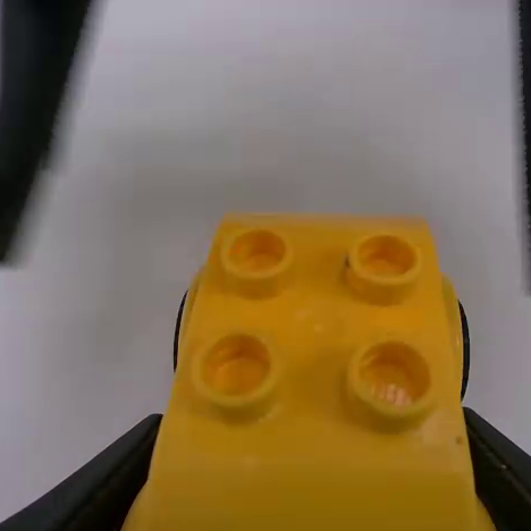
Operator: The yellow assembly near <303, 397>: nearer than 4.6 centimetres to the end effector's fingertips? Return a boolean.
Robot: true
